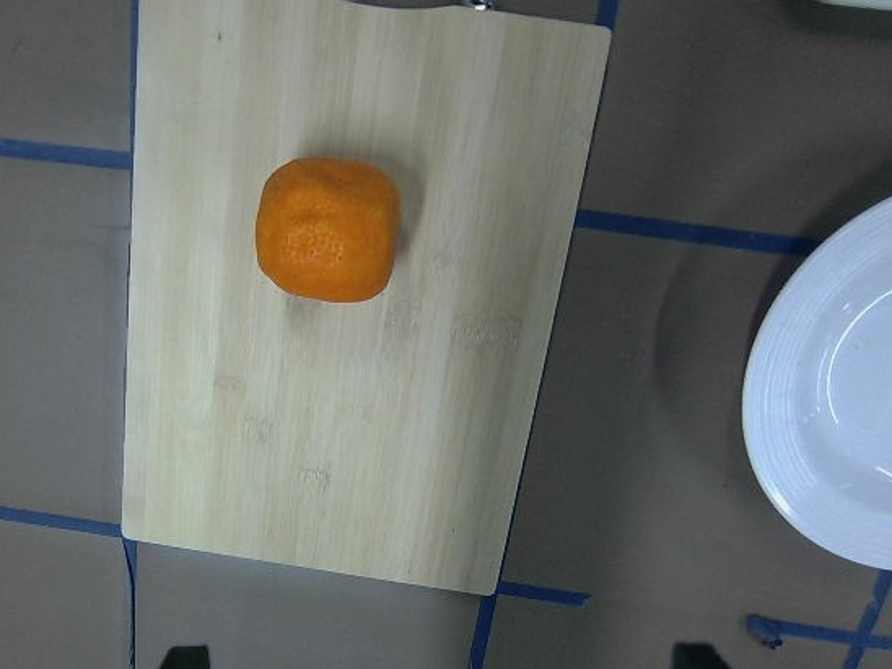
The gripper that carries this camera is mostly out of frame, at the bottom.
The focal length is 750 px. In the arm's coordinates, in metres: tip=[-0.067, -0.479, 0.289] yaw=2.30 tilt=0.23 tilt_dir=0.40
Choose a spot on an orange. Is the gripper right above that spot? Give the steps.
Orange: at (329, 210)
Spot straight below the gripper: (434, 335)
Error right in the image ≈ -0.050 m
Error up in the image ≈ 0.077 m
Image right, in the arm's axes = (cos(yaw), sin(yaw)) = (cos(2.30), sin(2.30)) = (-0.666, 0.746)
Image up, in the arm's axes = (-sin(yaw), cos(yaw)) = (-0.746, -0.666)
Move = error right × image right + error up × image up = -0.050 × (-0.666, 0.746) + 0.077 × (-0.746, -0.666) = (-0.024, -0.089) m
Target = tip + move = (-0.067, -0.479) + (-0.024, -0.089) = (-0.091, -0.568) m
Length of the move = √((-0.024)² + (-0.089)²) = 0.092 m
Lined up (within 0.02 m)? 0.092 ≥ 0.02, so no
